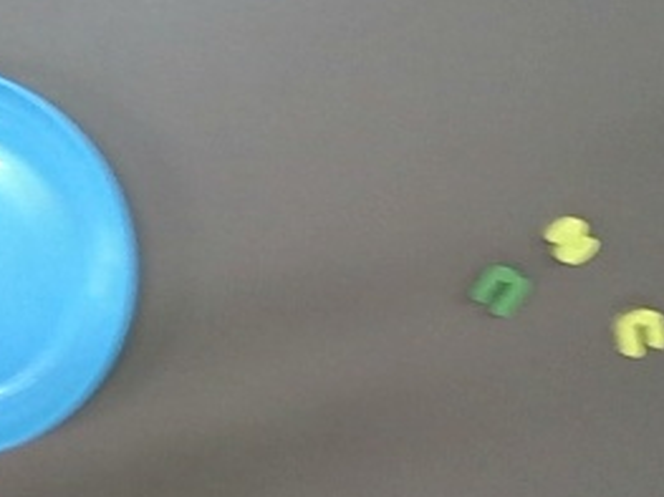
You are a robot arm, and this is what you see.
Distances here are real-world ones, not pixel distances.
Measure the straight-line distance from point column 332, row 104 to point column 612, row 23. 0.149m.
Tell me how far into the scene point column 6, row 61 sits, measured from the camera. 0.481m.
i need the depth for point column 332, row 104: 0.519m.
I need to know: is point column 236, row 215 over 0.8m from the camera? No.
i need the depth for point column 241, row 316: 0.521m.
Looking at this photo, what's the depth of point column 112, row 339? 0.484m.
